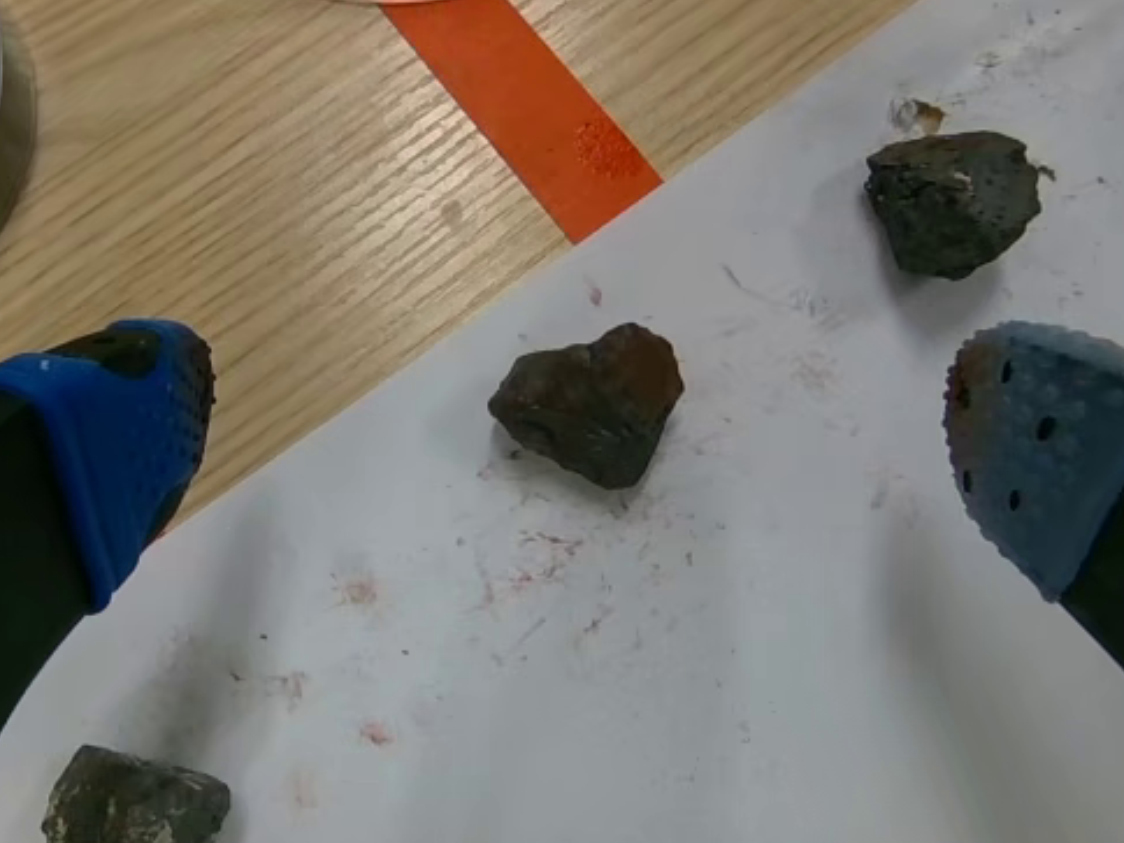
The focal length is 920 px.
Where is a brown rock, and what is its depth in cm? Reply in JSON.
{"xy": [591, 405], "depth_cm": 13.0}
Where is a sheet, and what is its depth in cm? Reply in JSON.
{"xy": [723, 718], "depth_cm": 13.7}
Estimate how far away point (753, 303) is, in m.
0.153
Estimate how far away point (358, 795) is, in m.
0.134
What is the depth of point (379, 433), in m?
0.147
